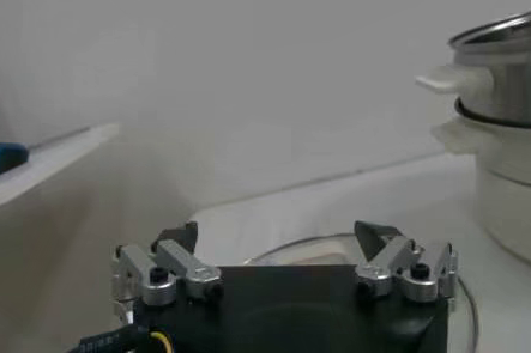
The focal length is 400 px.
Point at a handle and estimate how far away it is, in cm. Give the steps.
Position in the image: (453, 78)
Opposite edges: (416, 80), (493, 80)
Apparent span = 493 - 416 = 77 px
Real span ≈ 7.4 cm
Depth = focal length * real span / apparent span = 400 * 7.4 / 77 = 38.4 cm
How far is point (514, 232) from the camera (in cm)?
37.8
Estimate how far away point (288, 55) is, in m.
0.683
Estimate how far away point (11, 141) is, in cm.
74.9
